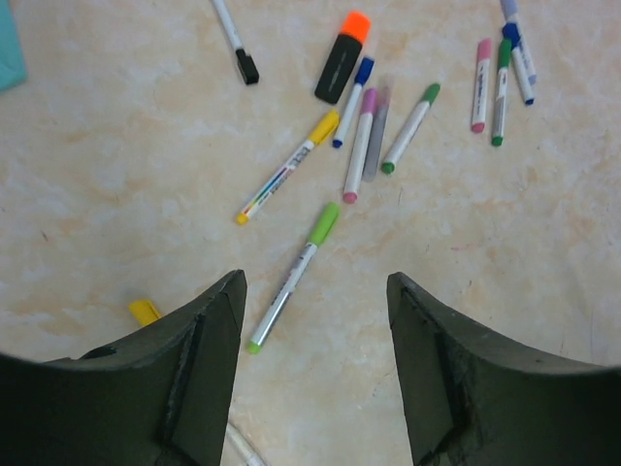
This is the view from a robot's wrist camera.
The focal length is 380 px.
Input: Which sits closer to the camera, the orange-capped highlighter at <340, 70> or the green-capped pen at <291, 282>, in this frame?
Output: The nearer one is the green-capped pen.
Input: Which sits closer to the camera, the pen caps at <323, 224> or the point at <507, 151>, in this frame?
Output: The nearer one is the pen caps at <323, 224>.
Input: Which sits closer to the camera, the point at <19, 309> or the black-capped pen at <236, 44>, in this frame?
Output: The nearer one is the point at <19, 309>.
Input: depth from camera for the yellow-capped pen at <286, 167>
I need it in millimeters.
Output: Its depth is about 330mm.
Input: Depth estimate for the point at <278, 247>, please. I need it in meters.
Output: Its depth is about 0.320m.
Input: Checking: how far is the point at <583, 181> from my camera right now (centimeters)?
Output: The camera is 43.3cm from the point at <583, 181>.
